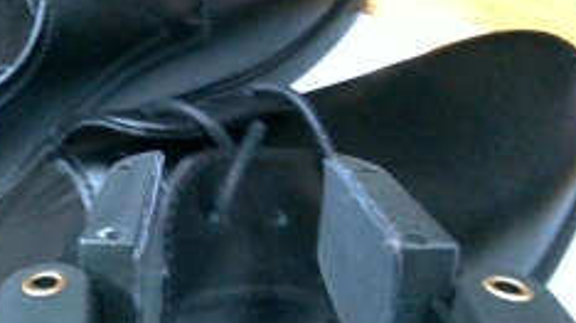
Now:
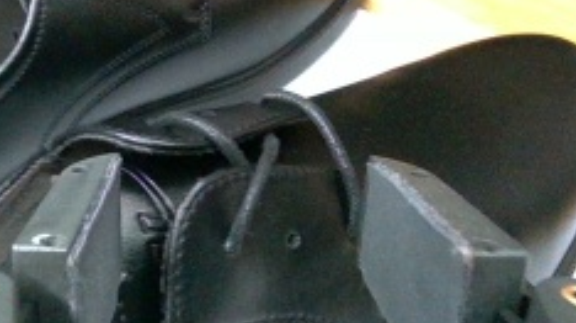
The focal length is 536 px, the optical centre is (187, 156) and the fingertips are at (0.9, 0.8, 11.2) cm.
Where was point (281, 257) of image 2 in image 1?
[265, 232]
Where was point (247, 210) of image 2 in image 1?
[231, 187]
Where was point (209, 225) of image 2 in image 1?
[196, 199]
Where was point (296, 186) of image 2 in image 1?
[280, 166]
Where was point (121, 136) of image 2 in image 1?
[118, 121]
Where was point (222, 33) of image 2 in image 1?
[224, 34]
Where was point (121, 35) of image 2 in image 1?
[125, 37]
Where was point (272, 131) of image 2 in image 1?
[258, 118]
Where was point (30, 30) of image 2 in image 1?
[39, 32]
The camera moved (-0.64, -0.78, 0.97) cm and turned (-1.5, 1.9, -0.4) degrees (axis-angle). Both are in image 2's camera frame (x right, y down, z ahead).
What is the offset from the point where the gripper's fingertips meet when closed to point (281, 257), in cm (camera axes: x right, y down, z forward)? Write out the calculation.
Same point in image 1: (265, 232)
Lens distortion: small
Without the rotation = (265, 232) rotated by (1.5, -1.9, 0.4) degrees = (246, 218)
Disparity in y = 218 − 257 = -39 px
Pixels from centre = 218 − 156 = 62 px
Depth = (focal length × move down − pixels from centre × move ahead) ÷ disparity = (536 × (-0.78) − 62 × 0.97) ÷ (-39) = (-418.08 − 60.14) ÷ (-39) = -478.22 ÷ (-39) = 12.3 cm
Right of the camera = (x − centre x) × depth ÷ focal length = (281 − 187) × 12.3 ÷ 536 = 2.2 cm
Down from the camera = (y − centre y) × depth ÷ focal length = (257 − 156) × 12.3 ÷ 536 = 2.3 cm
Offset = (right, down, depth) − fingertips = (2.2, 2.3, 12.3) − (0.9, 0.8, 11.2) = (1.3, 1.5, 1.1) cm
Between the fingers? maybe
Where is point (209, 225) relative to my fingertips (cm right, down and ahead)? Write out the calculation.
Same point in image 1: (196, 199)
Lens distortion: small
Without the rotation = (196, 199) rotated by (1.5, -1.9, 0.4) degrees = (178, 185)
Disparity in y = 185 − 225 = -40 px
Pixels from centre = 185 − 156 = 29 px
Depth = (focal length × move down − pixels from centre × move ahead) ÷ disparity = (536 × (-0.78) − 29 × 0.97) ÷ (-40) = (-418.08 − 28.13) ÷ (-40) = -446.21 ÷ (-40) = 11.2 cm
Right of the camera = (x − centre x) × depth ÷ focal length = (209 − 187) × 11.2 ÷ 536 = 0.5 cm
Down from the camera = (y − centre y) × depth ÷ focal length = (225 − 156) × 11.2 ÷ 536 = 1.4 cm
Offset = (right, down, depth) − fingertips = (0.5, 1.4, 11.2) − (0.9, 0.8, 11.2) = (-0.4, 0.6, 0.0) cm
Between the fingers? yes
